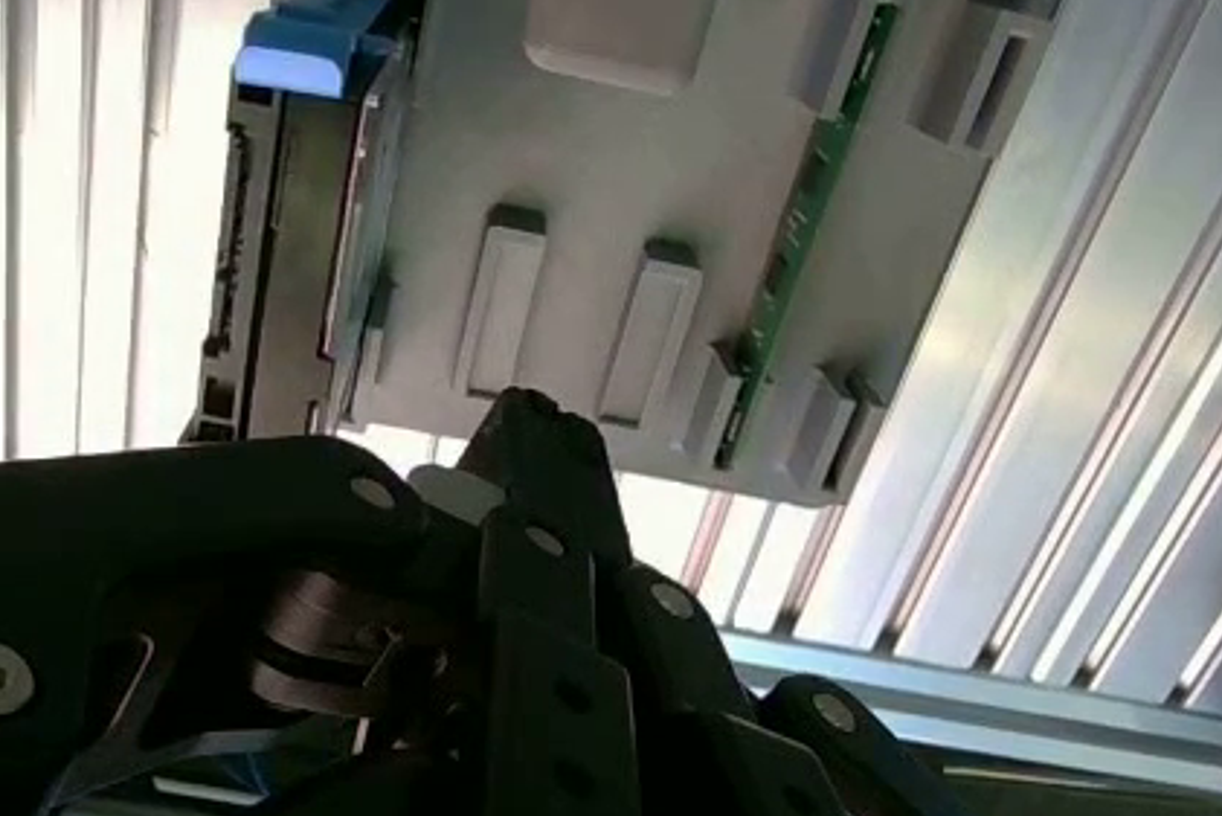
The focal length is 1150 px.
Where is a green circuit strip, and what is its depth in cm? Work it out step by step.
Location: (825, 152)
Edge pixels: (714, 460), (879, 7)
Apparent size = √((879 − 714)² + (460 − 7)²) = 482 px
Actual size ≈ 13.1 cm
Depth = focal length × actual size / apparent size = 1150 × 13.1 / 482 = 31.3 cm
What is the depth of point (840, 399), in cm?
34.4
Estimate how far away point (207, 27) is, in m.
0.319
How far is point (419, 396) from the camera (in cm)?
36.7
